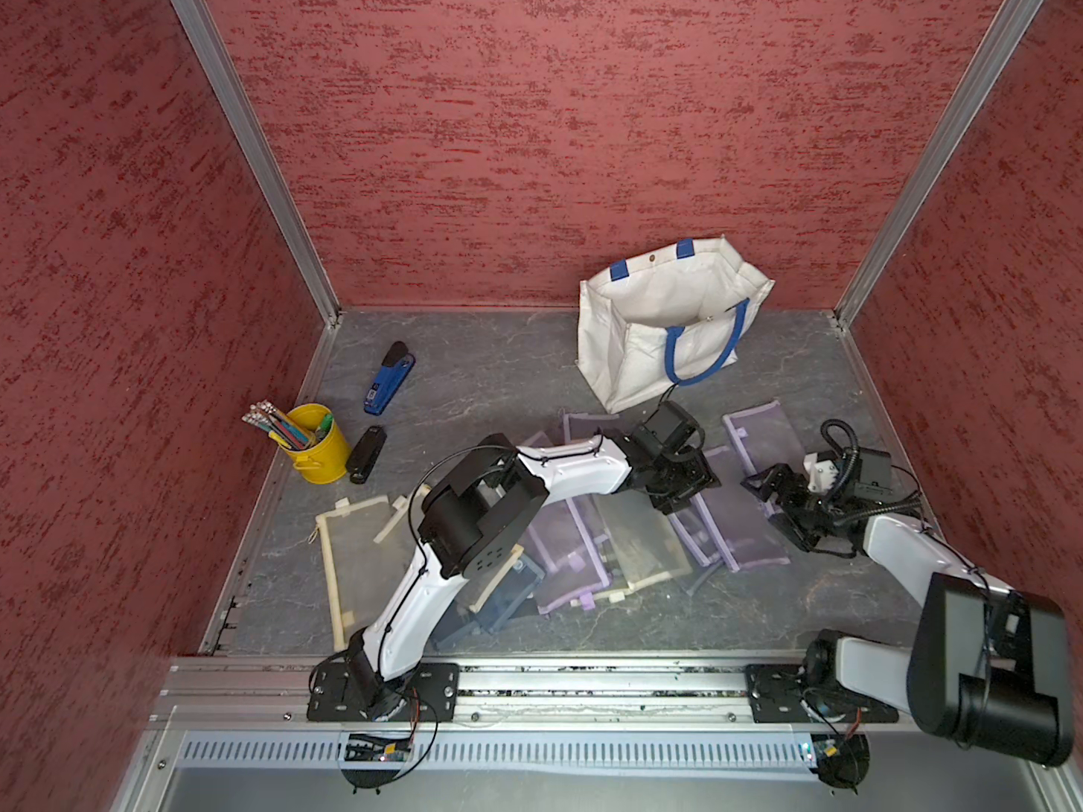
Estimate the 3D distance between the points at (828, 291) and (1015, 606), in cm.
87.6
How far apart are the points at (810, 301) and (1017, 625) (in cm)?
88.4
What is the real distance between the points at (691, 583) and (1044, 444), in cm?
53.7
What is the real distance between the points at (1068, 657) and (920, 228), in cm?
82.0
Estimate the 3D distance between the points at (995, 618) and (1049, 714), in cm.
7.2
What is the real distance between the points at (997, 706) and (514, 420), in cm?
78.3
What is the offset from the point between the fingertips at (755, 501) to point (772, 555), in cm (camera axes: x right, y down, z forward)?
2.0, 8.4, -2.2
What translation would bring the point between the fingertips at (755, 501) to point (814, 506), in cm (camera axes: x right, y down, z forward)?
4.2, -2.5, -12.6
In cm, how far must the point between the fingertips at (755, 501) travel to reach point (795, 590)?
14.5
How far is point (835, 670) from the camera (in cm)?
65.2
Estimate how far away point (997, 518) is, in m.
0.835
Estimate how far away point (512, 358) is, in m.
1.152
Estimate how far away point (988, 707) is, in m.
0.420
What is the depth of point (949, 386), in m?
0.941
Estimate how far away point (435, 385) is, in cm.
110.0
